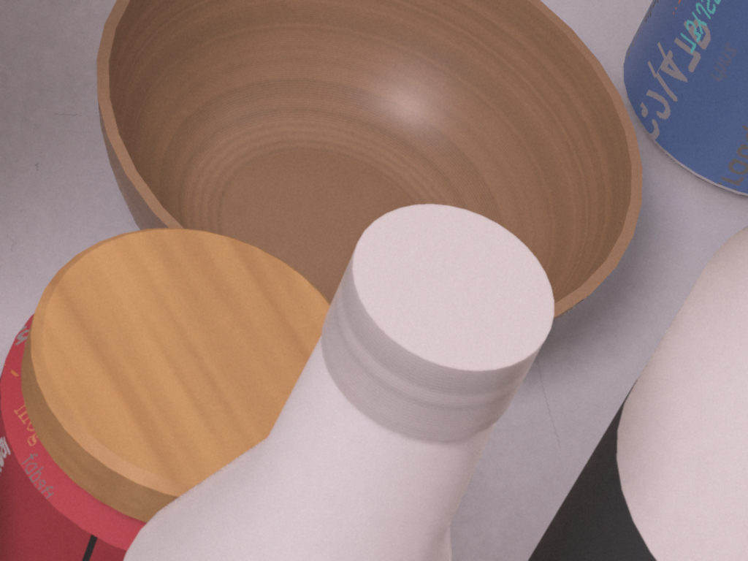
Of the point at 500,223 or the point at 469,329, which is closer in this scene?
the point at 469,329

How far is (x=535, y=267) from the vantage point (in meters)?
0.366

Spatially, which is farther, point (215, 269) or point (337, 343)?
point (215, 269)

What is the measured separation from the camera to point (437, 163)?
691 millimetres

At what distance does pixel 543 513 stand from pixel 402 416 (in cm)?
28.3

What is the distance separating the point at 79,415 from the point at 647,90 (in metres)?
0.281

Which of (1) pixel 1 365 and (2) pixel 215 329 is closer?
(2) pixel 215 329

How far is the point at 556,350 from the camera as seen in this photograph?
0.672m

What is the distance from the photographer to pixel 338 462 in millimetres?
372

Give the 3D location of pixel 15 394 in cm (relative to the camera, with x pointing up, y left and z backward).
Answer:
(-2.3, 7.2, -51.1)

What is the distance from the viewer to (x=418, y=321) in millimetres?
354

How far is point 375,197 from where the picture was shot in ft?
2.240

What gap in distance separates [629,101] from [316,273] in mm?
126

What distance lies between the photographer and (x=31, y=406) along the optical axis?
50.1cm

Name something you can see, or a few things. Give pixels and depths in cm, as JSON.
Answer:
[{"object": "jar", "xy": [143, 384], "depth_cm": 50.0}]

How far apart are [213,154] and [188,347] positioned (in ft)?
0.564

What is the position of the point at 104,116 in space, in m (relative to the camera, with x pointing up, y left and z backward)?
(0.039, 0.065, -0.609)

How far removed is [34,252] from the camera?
643 mm
